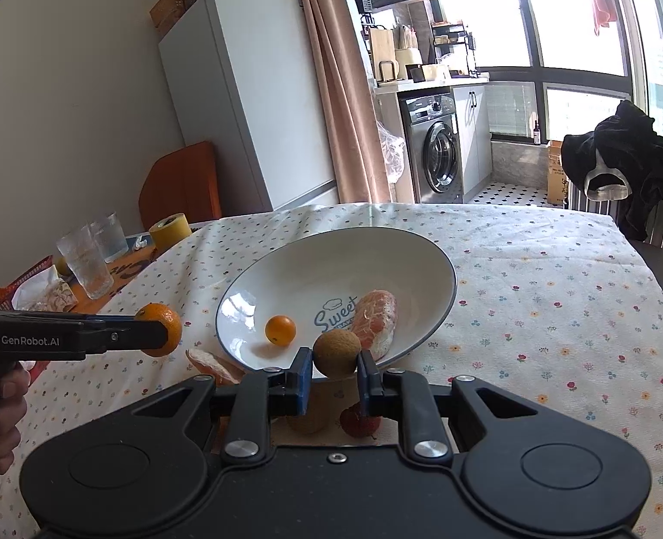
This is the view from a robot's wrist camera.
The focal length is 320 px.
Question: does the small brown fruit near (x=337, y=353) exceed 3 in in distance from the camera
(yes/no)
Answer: Yes.

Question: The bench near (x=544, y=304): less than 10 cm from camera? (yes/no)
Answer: No.

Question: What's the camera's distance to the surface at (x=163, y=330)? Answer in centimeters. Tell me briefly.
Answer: From the lens, the surface at (x=163, y=330) is about 18.6 cm away.

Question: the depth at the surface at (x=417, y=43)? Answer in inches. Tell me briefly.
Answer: Along the camera's viewing axis, the surface at (x=417, y=43) is 86.5 in out.

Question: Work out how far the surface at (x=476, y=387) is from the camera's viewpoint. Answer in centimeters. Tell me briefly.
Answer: In camera coordinates, the surface at (x=476, y=387) has a depth of 8.0 cm.

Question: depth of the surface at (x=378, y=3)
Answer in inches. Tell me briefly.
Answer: The estimated depth of the surface at (x=378, y=3) from the camera is 67.6 in.

